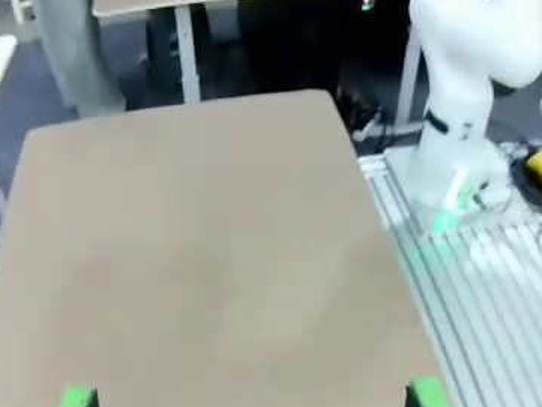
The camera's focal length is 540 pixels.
Measure how far the table at (209, 268) and the surface at (298, 206) are from each other. Report lengths in inches.
About 6.8 inches.
In three-dimensional space, how far apart are the surface at (80, 48) and the surface at (331, 223), in inches?
About 60.0 inches.
The surface at (80, 48): how much farther than the surface at (425, 224), in inches?
About 37.8 inches.
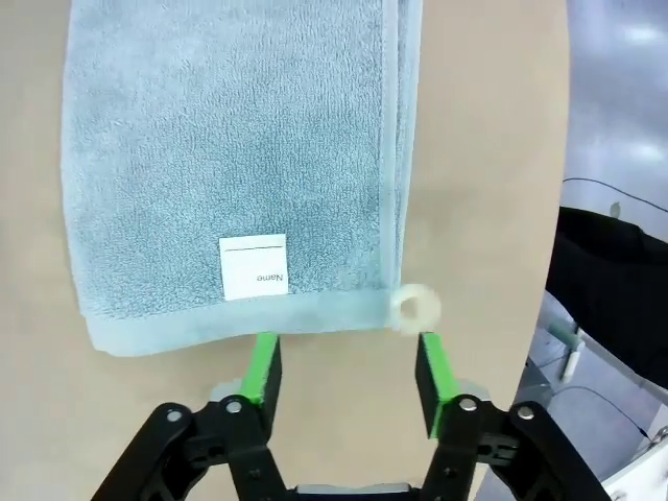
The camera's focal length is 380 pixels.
Measure how far the surface at (294, 317) and the white tag at (254, 267) are from each other. Report lengths in inches.
About 1.4 inches.
In three-dimensional space, how far apart are the towel at (230, 136) and the surface at (618, 143), in inches?
About 68.1 inches.
